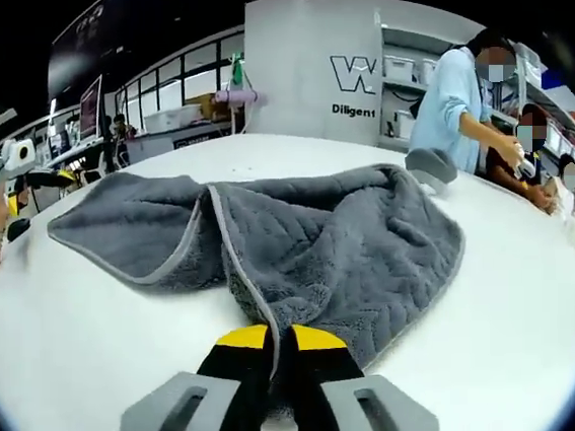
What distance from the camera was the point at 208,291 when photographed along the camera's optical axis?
0.518 feet

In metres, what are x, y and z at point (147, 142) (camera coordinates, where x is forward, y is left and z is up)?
(1.904, 1.543, 0.832)

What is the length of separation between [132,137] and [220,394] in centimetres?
292.7

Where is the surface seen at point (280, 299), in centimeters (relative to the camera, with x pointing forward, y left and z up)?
(12.1, 0.4, -5.0)

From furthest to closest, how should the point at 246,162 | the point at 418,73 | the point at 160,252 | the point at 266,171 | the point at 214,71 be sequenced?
the point at 214,71
the point at 418,73
the point at 246,162
the point at 266,171
the point at 160,252

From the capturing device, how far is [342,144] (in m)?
0.806

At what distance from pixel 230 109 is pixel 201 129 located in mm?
428

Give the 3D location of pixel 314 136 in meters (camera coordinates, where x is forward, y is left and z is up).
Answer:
(2.416, -0.330, 0.946)

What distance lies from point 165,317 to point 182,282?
3.3 cm

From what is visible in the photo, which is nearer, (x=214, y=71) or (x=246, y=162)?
(x=246, y=162)

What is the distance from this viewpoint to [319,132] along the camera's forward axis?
238.2cm

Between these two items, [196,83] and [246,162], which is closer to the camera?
[246,162]

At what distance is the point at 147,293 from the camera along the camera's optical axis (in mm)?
146

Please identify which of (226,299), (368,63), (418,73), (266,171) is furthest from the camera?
(368,63)

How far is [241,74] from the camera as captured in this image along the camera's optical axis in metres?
1.946

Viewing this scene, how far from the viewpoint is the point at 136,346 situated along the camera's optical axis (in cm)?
10.2

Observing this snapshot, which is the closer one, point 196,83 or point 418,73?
point 418,73

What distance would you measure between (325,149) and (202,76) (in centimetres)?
369.7

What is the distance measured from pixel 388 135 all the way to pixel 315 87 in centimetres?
103.2

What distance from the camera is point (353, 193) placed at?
0.751ft

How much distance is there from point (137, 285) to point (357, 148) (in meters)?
0.781

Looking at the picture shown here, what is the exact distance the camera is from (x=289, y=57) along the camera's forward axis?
203.8 centimetres

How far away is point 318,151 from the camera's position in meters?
0.645
